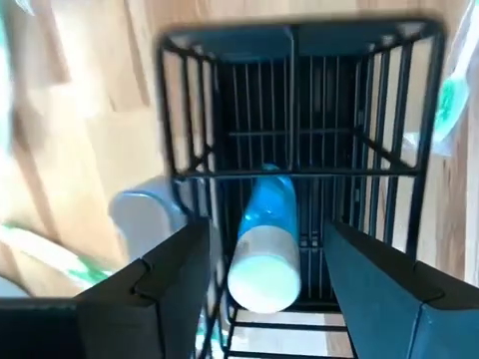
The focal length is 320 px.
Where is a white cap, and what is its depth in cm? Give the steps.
Location: (263, 271)
Opposite edges: (264, 225), (264, 312)
Apparent size = 312 - 225 = 87 px
Real size ≈ 2.8 cm
Distance = focal length * real size / apparent size = 320 * 2.8 / 87 = 10.3 cm
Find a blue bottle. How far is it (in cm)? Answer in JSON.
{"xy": [267, 207], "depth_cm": 12.9}
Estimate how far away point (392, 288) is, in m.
0.067
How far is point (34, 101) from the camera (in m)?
0.205
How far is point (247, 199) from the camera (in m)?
0.196
